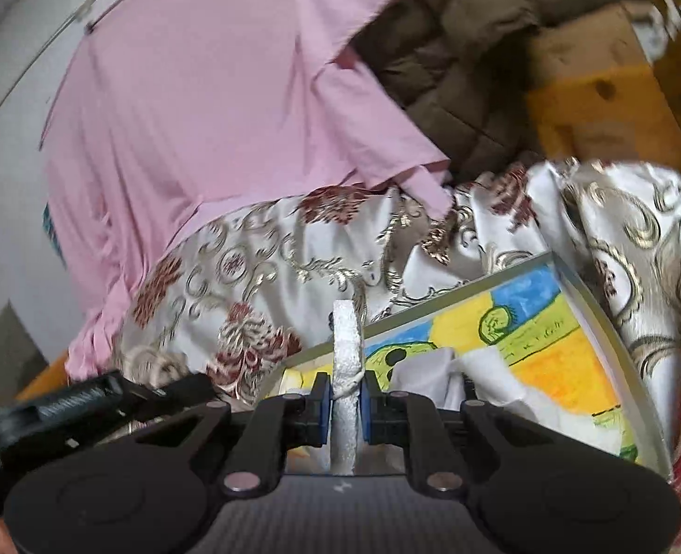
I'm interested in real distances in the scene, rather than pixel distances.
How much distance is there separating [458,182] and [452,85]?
6.35 inches

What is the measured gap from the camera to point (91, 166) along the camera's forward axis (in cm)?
84.6

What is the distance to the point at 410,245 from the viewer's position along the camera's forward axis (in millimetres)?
464

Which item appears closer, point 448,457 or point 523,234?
point 448,457

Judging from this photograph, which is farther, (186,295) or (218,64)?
(218,64)

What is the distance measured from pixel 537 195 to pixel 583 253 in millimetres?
106

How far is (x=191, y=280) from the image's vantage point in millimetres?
540

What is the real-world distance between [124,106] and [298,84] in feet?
1.728

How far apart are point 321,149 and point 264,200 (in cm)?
24.7

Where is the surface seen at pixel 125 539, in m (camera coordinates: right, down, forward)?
(-0.032, 0.038, 0.032)

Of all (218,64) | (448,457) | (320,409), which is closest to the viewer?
(448,457)

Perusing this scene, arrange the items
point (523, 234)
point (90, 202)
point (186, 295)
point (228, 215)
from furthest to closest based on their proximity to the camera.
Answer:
point (90, 202) → point (228, 215) → point (186, 295) → point (523, 234)

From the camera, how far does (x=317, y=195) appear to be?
0.555 meters

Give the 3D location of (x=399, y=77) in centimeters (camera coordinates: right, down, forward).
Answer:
(10.2, -35.0, 53.0)

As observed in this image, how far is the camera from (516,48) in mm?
365

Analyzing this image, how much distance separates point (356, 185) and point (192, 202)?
0.466m

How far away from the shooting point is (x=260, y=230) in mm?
542

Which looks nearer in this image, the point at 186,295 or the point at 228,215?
the point at 186,295

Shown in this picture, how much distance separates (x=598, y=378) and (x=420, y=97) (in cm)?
50.5

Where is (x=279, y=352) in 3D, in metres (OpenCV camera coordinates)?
(-0.079, 0.098, 0.441)

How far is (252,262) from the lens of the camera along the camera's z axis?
502 millimetres

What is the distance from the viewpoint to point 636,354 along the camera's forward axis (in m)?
0.142

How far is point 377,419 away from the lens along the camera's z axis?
3.65 inches
